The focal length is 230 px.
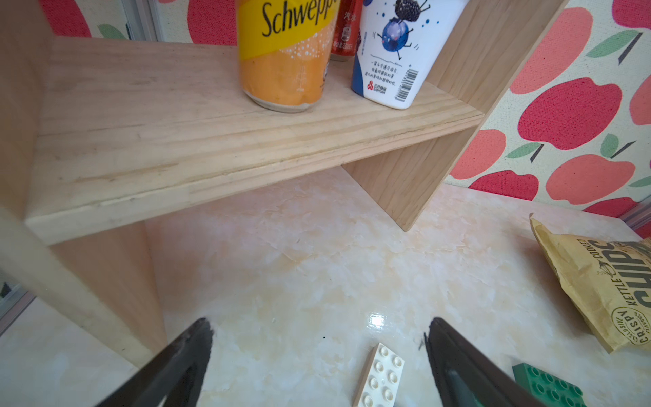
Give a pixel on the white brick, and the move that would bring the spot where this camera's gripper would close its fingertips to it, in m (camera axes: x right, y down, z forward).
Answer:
(381, 376), offset (0.064, 0.125, 0.144)

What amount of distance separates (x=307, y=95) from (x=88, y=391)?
30.9 cm

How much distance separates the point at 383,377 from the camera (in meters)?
0.24

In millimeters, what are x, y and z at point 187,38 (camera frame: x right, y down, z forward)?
(-253, -284, 428)

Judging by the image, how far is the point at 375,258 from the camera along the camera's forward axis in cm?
36.6

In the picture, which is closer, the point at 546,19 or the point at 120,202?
the point at 120,202

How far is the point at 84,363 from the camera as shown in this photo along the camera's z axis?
217 millimetres

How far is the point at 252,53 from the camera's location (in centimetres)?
14.3

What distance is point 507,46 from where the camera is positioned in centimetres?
23.8

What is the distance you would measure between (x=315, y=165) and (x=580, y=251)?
0.49m

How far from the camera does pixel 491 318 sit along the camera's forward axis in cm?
33.3

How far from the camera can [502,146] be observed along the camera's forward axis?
531 millimetres

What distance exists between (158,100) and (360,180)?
1.256 ft

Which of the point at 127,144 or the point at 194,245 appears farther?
the point at 194,245

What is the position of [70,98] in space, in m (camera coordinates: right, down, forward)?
(-0.146, -0.055, 0.132)

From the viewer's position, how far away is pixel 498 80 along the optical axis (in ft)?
0.83

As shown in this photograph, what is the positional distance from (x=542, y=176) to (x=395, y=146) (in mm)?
622

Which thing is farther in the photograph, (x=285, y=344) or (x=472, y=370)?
(x=285, y=344)
